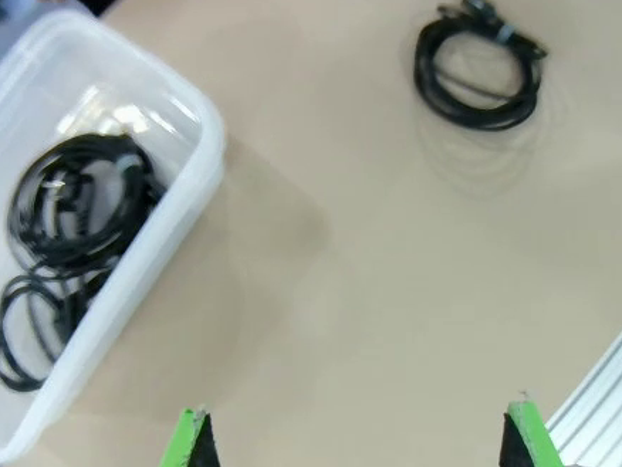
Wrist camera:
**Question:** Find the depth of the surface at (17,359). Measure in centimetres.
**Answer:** 43.9cm

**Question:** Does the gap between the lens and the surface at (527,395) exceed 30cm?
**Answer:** Yes

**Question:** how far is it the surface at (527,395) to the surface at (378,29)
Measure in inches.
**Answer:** 14.5in

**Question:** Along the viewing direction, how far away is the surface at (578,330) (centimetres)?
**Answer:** 41.5cm

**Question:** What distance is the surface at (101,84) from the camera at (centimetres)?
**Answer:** 45.7cm

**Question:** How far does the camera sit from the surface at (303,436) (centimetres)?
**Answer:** 42.1cm

